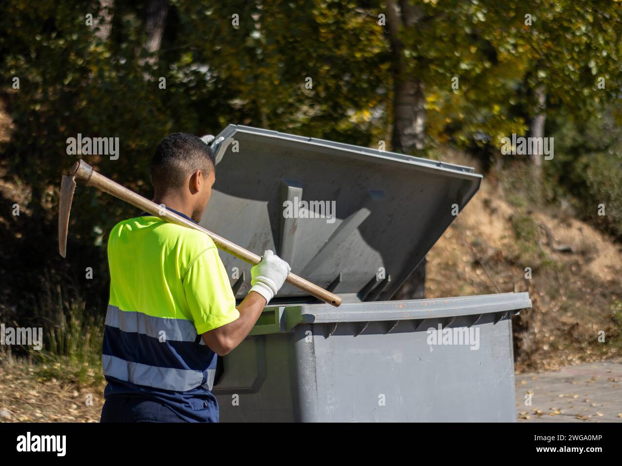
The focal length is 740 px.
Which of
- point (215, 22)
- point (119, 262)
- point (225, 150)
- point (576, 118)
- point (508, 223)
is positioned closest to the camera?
point (119, 262)

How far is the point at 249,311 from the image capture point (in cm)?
235

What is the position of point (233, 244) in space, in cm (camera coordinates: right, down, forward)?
(-29, 4, 278)

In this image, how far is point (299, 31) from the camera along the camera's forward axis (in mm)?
6508

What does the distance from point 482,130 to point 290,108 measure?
2008 millimetres

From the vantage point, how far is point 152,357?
7.54 ft

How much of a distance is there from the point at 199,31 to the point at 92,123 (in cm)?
132

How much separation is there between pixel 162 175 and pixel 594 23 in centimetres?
579

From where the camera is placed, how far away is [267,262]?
105 inches

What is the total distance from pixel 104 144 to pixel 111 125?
23 centimetres

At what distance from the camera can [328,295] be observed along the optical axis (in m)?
3.17

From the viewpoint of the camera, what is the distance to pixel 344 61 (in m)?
7.24

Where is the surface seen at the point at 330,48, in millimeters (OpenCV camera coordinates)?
(180, -1746, 7000)

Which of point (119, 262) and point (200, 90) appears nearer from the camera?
point (119, 262)

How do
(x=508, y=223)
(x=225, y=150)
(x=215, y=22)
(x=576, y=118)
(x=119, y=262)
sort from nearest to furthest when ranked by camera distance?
(x=119, y=262) → (x=225, y=150) → (x=215, y=22) → (x=576, y=118) → (x=508, y=223)

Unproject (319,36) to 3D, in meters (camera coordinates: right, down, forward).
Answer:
(0.08, -1.84, 6.92)

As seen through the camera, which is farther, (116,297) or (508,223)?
(508,223)

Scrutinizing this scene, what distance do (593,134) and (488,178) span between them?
2550 mm

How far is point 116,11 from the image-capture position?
7.28 metres

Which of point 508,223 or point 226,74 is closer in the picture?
point 226,74

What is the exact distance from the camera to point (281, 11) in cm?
651

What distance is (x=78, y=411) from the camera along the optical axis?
5.94 meters

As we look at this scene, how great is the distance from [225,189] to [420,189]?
4.49ft
